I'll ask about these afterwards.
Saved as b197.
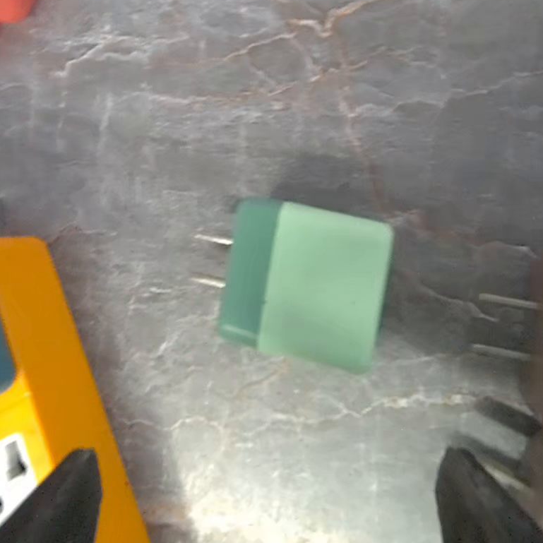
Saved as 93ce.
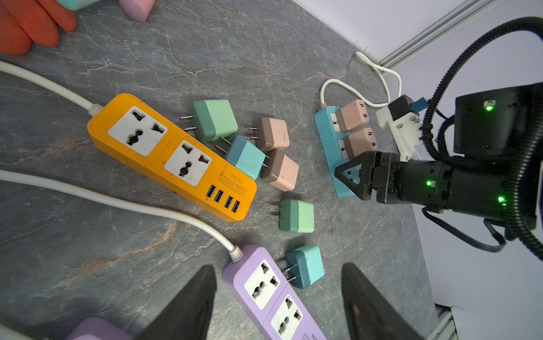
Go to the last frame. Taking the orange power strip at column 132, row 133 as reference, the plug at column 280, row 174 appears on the right side in the photo.
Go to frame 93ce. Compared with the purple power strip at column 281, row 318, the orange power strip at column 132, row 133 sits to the left in the photo.
